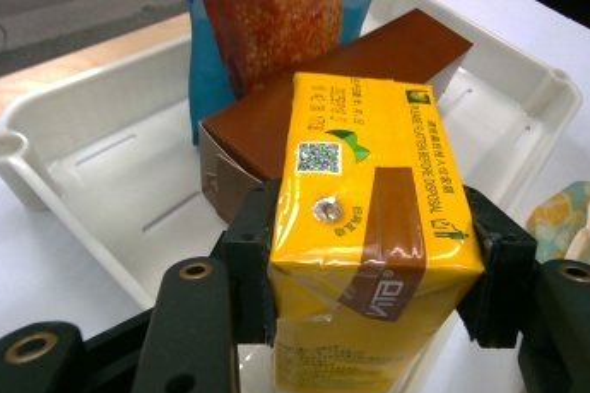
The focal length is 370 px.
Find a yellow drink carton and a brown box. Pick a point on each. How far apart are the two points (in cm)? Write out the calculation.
Yellow drink carton: pixel (375, 269), depth ~ 7.1 cm
Brown box: pixel (413, 52), depth ~ 22.2 cm
Difference in the image plane ~ 11.3 cm
Depth difference = 22.2 - 7.1 = 15.1 cm
Straight-line distance = sqrt(difference in the image plane**2 + depth difference**2) = sqrt(11.3**2 + 15.1**2) = 18.9 cm
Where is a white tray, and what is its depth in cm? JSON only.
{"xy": [89, 151], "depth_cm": 19.9}
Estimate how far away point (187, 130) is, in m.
0.22
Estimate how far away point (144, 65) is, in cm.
20.1
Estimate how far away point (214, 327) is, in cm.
5.8
